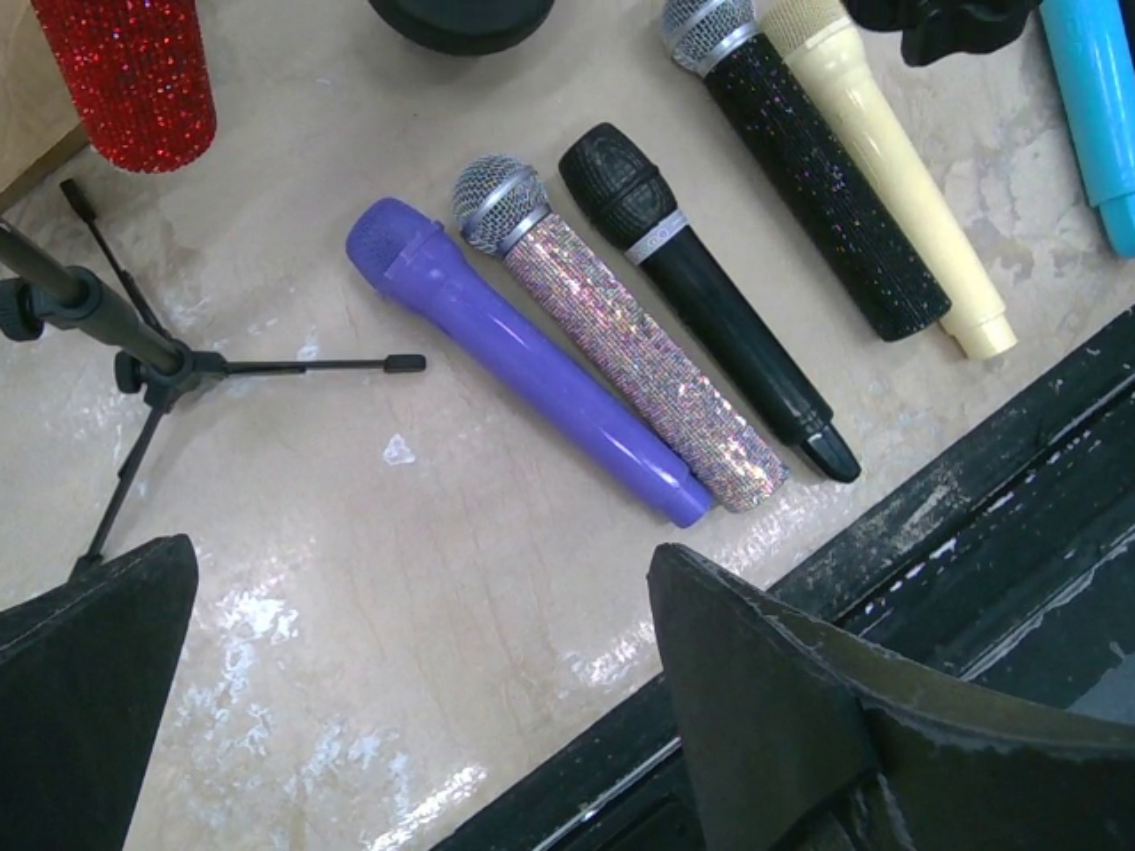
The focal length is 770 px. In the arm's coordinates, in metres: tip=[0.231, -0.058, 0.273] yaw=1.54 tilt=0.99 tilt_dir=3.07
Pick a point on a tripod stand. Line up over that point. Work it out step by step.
Tripod stand: pixel (77, 300)
Going straight down, the gripper lands at: (411, 547)
Error right in the image ≈ -0.113 m
Error up in the image ≈ 0.081 m
Image right, in the arm's axes = (cos(yaw), sin(yaw)) = (cos(1.54), sin(1.54)) = (0.031, 1.000)
Image up, in the arm's axes = (-sin(yaw), cos(yaw)) = (-1.000, 0.031)
Move = error right * image right + error up * image up = -0.113 * (0.031, 1.000) + 0.081 * (-1.000, 0.031) = (-0.085, -0.110) m
Goal = tip + move = (0.231, -0.058) + (-0.085, -0.110) = (0.146, -0.168) m
Distance to move = sqrt((-0.085)^2 + (-0.110)^2) = 0.139 m
Already lined up (within 0.02 m)? 0.139 >= 0.02, so no
